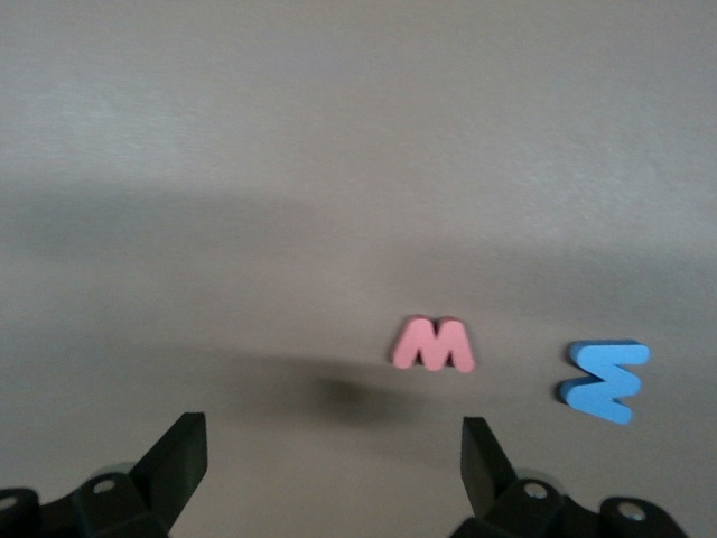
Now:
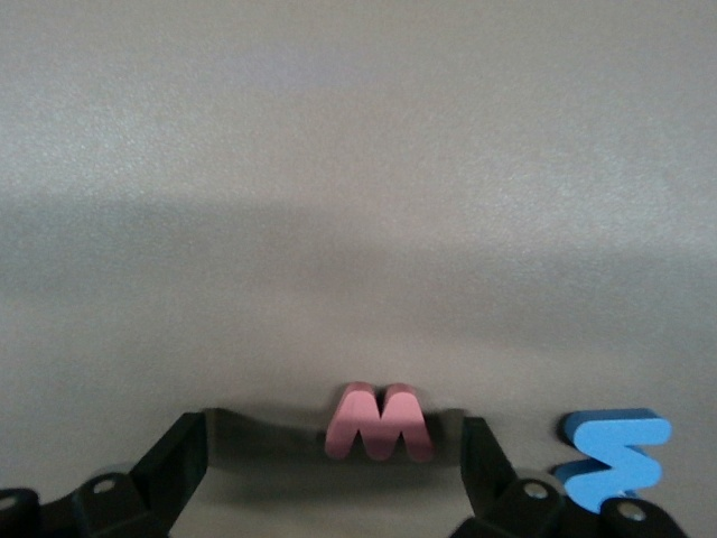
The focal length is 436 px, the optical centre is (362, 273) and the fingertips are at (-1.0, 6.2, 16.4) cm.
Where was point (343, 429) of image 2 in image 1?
[407, 346]
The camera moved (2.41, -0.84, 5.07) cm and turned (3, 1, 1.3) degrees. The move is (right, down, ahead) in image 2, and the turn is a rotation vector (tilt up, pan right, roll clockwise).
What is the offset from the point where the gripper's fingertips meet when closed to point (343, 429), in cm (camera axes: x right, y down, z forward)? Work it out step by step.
Match in image 1: (407, 346)
Lens distortion: small
Corrected for the turn = (407, 346) rotated by (-3, -1, -1.3) degrees = (402, 369)
Parallax in y = 369 − 429 = -60 px
Pixels from centre = 369 − 273 = 96 px
Depth = (focal length × move down − pixels from centre × move ahead) / parallax = (436 × (-0.84) − 96 × 5.07) / (-60) = (-366.24 − 486.72) / (-60) = -852.96 / (-60) = 14.2 cm
Right of the camera = (x − centre x) × depth / focal length = (343 − 362) × 14.2 / 436 = -0.6 cm
Down from the camera = (y − centre y) × depth / focal length = (429 − 273) × 14.2 / 436 = 5.1 cm
From the fingertips = (right, down, depth) − fingertips = (-0.6, 5.1, 14.2) − (-1.0, 6.2, 16.4) = (0.4, -1.1, -2.2) cm
Would the fingertips close on that exact spot? maybe
